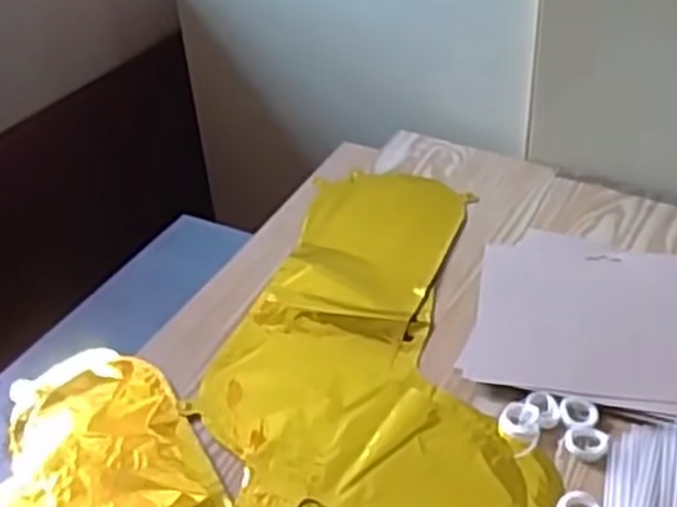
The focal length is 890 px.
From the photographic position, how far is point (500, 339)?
26.98 inches

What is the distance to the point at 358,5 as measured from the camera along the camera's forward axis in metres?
1.06

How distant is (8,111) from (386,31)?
50.1cm

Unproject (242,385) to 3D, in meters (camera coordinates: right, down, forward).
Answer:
(-0.072, 0.099, 0.659)

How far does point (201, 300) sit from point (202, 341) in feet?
0.17

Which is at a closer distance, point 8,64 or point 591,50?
point 591,50

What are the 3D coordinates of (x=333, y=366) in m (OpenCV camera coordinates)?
(-0.004, 0.088, 0.682)

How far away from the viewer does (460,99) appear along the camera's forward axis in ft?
3.40

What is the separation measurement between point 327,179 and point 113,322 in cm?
25.5

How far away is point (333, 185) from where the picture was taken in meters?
0.88

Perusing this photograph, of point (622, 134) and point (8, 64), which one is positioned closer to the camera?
point (622, 134)

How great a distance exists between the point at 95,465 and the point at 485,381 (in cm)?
28.7

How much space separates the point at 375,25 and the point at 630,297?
0.50 m

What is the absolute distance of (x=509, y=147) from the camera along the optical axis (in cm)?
101.2

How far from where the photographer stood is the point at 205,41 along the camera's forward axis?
1129mm

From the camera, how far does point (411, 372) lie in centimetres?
67.6

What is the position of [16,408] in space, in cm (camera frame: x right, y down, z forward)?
(-25.3, 12.2, 67.9)

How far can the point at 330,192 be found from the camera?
86.9cm

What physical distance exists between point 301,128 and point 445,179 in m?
0.32

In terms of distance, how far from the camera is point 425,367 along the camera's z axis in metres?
0.68
